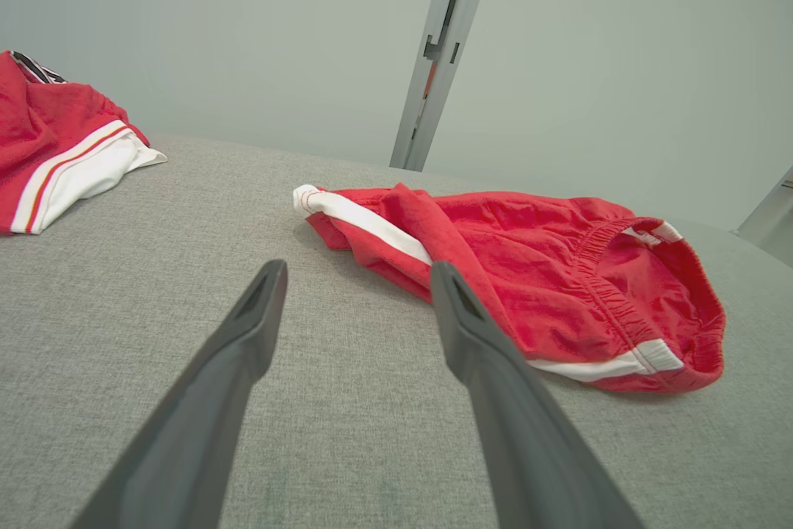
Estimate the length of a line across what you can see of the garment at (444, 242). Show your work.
Real size: about 32.1 cm
Endpoints: (294, 193), (723, 334)
Size in pixels = sqrt((723 - 294)^2 + (334 - 193)^2) = 452 px
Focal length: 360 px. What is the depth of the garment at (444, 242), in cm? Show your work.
Depth = focal length * real size / size in pixels = 360 * 32.1 / 452 = 25.6 cm
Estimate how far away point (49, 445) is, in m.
0.147
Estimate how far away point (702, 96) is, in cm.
71.6
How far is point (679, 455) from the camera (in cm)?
19.6
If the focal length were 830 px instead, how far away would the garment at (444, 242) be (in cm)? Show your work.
Depth = focal length * real size / size in pixels = 830 * 32.1 / 452 = 58.9 cm
